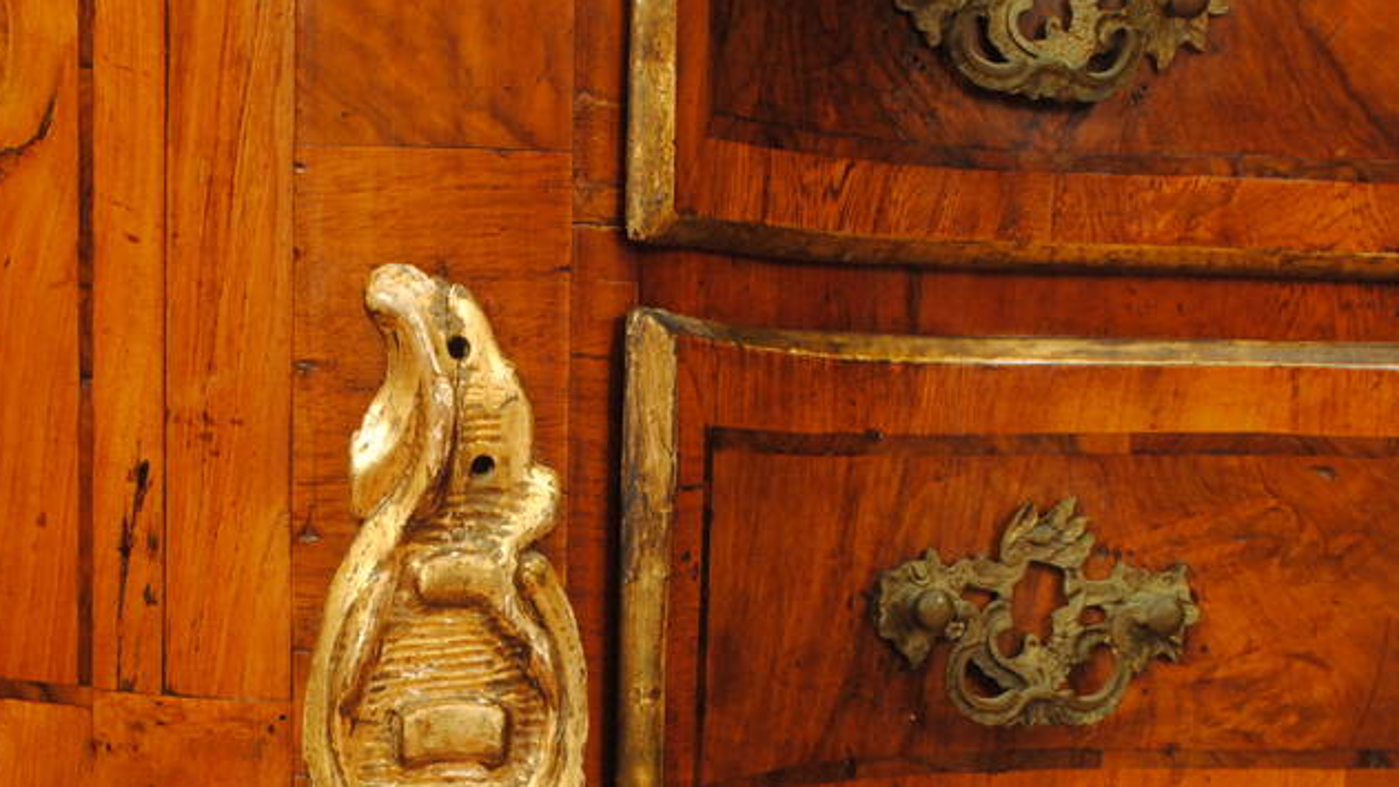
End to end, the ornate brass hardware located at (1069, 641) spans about 12 centimeters.
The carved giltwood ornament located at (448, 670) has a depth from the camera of 144 centimeters.
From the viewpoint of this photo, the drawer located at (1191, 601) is 162 centimeters away.
